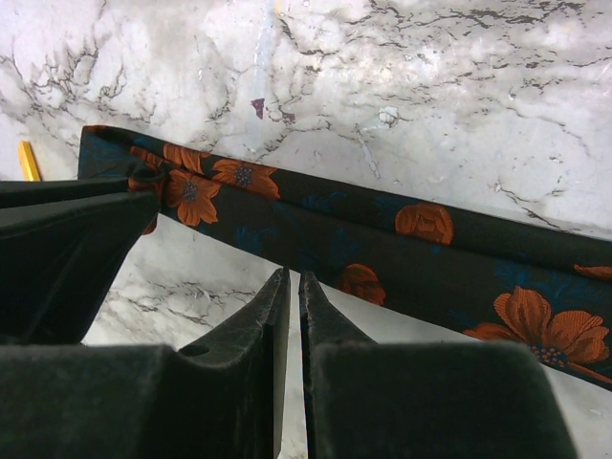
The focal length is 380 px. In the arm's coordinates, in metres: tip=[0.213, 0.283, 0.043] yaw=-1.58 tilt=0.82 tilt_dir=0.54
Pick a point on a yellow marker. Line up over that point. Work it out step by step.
Yellow marker: pixel (26, 155)
Going straight down, the gripper lands at: (314, 270)
Gap right in the image ≈ -0.242 m
Gap up in the image ≈ 0.055 m
Image right, in the arm's axes = (cos(yaw), sin(yaw)) = (cos(-1.58), sin(-1.58)) = (-0.009, -1.000)
Image up, in the arm's axes = (-sin(yaw), cos(yaw)) = (1.000, -0.009)
Move = gap right × image right + gap up × image up = -0.242 × (-0.009, -1.000) + 0.055 × (1.000, -0.009) = (0.057, 0.242) m
Goal = tip + move = (0.213, 0.283) + (0.057, 0.242) = (0.270, 0.525) m
Length of the move = √(0.057² + 0.242²) = 0.249 m
Already lined up (within 0.02 m)? 0.249 ≥ 0.02, so no
